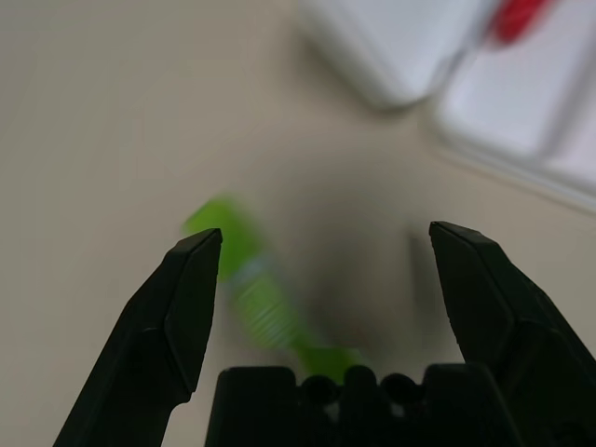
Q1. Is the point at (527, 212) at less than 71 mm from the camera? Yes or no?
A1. No

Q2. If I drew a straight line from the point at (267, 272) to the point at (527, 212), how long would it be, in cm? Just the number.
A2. 10.6

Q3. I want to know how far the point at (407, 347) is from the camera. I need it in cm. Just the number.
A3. 14.2

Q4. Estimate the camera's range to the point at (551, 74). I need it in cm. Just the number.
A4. 14.5

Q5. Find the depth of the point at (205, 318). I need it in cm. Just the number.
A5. 10.6

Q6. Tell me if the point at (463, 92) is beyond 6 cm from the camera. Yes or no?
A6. Yes

